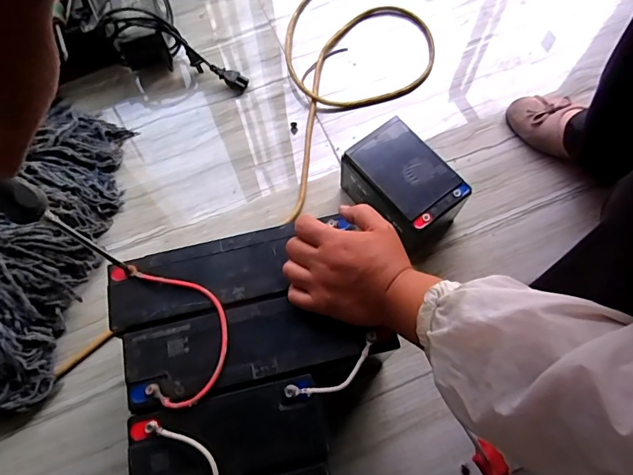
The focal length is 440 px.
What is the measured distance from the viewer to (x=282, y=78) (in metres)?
0.75

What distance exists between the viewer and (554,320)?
249mm

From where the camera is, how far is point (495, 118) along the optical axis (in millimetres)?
706

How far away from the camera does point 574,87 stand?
0.73 meters

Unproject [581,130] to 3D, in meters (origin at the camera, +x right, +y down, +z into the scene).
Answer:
(0.381, -0.154, 0.623)

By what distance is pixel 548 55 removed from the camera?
740mm

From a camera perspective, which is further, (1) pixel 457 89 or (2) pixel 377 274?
(1) pixel 457 89

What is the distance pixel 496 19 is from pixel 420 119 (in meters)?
0.26

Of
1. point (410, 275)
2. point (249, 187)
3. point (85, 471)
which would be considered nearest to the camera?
point (410, 275)

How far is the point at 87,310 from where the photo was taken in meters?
0.61

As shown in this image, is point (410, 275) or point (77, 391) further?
point (77, 391)

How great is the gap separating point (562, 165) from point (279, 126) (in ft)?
1.46

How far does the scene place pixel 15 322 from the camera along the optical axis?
553 mm

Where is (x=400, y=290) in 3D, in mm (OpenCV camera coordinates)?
(73, 47, 381)

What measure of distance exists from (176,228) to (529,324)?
52.9 cm

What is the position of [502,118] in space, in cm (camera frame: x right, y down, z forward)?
(30.2, -19.3, 70.3)

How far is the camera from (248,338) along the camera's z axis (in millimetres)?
425

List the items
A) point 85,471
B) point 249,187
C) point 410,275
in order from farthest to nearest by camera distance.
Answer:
1. point 249,187
2. point 85,471
3. point 410,275

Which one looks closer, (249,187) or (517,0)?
(249,187)

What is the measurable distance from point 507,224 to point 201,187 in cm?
46.4

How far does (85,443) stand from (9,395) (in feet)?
0.36

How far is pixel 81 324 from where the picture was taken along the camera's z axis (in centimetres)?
60.9

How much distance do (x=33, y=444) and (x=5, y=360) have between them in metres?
0.11
